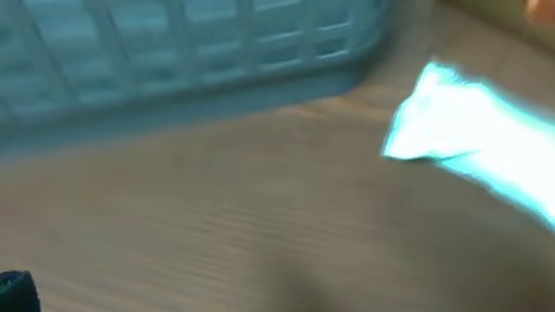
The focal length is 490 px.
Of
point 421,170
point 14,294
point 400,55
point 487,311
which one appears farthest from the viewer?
point 400,55

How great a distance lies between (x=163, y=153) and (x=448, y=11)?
276 mm

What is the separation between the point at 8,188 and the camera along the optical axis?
0.307m

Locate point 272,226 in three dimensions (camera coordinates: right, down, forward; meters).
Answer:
(-0.002, 0.039, 0.276)

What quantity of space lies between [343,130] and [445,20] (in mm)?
166

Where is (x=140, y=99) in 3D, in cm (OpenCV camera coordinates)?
(-8.3, -3.5, 30.4)

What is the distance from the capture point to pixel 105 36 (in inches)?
10.11

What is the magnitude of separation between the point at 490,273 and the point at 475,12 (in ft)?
0.825

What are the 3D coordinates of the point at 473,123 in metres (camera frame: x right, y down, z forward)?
(0.116, -0.019, 0.277)

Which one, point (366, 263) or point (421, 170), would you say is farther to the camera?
point (421, 170)

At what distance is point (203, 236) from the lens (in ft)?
0.902

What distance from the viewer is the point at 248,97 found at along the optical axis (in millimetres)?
326

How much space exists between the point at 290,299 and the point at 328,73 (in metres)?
0.153

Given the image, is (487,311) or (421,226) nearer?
(487,311)

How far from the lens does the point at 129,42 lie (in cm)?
26.2

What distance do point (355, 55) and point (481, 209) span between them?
0.414 feet

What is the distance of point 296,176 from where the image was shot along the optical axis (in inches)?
11.77

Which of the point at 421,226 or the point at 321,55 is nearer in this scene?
the point at 421,226

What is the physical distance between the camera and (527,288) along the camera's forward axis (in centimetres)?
24.0

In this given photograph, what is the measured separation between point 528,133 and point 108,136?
0.263m

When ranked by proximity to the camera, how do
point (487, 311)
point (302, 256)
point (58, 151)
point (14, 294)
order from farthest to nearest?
1. point (58, 151)
2. point (302, 256)
3. point (487, 311)
4. point (14, 294)

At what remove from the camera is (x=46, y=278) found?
0.264 meters

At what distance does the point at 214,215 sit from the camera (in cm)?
28.4
